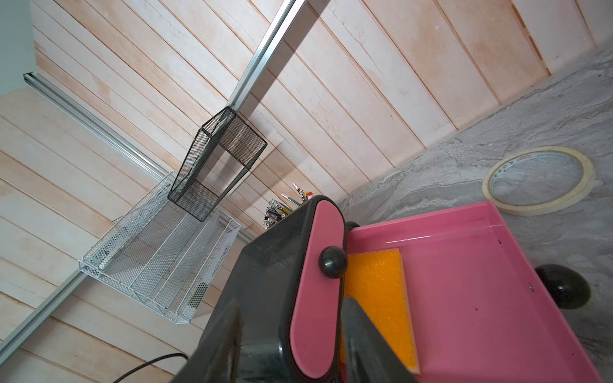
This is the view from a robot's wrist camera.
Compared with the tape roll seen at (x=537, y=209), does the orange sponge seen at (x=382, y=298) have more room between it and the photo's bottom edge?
no

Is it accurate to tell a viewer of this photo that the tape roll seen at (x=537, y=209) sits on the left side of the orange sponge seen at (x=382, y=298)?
no

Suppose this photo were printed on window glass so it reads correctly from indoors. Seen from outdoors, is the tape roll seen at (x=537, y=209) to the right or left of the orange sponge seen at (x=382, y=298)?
left

